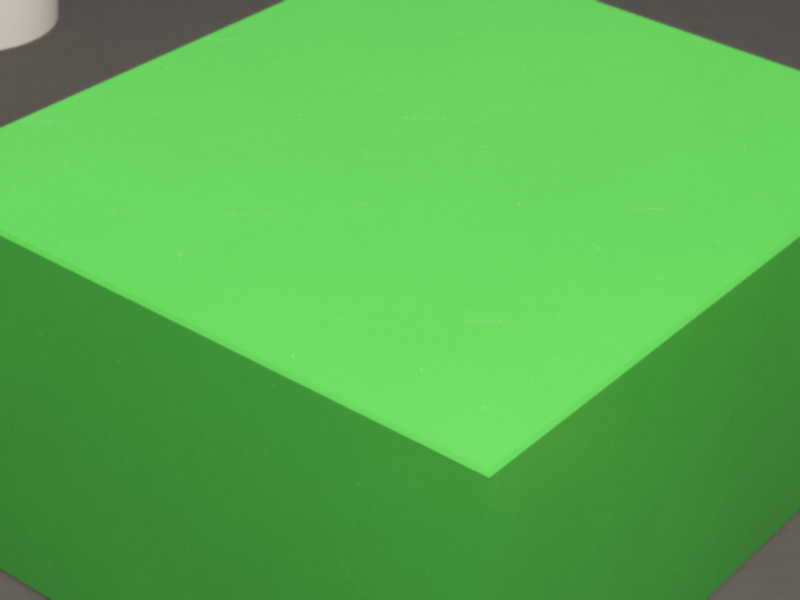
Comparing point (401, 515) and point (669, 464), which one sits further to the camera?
point (669, 464)

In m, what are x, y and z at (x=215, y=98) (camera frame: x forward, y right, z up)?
(0.456, -0.041, 0.045)

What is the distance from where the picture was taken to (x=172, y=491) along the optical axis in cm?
40.0

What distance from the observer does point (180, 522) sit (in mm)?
403

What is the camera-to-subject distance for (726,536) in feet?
1.48

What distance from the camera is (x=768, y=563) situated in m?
0.47

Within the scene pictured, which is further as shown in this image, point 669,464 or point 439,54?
point 439,54

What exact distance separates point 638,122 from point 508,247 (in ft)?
0.22

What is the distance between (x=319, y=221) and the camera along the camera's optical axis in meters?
0.41

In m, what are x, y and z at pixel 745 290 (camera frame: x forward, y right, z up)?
(0.406, 0.068, 0.002)

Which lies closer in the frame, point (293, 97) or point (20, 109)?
point (293, 97)

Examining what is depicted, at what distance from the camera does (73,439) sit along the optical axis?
414 mm

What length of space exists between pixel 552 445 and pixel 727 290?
0.06 metres

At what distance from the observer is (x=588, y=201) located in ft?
1.40

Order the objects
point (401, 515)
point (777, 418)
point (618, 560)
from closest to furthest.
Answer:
point (401, 515), point (618, 560), point (777, 418)

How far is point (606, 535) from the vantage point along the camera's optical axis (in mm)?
395

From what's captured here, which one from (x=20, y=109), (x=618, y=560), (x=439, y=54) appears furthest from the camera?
(x=20, y=109)

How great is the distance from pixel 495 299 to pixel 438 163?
5.5 centimetres

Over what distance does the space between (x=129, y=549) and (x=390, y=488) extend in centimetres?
8.0

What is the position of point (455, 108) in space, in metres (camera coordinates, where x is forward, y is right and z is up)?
(0.458, 0.012, 0.043)

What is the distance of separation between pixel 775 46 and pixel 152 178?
0.35 metres

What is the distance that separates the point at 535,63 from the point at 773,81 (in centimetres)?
5.6

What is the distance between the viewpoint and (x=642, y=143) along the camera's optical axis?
449 millimetres
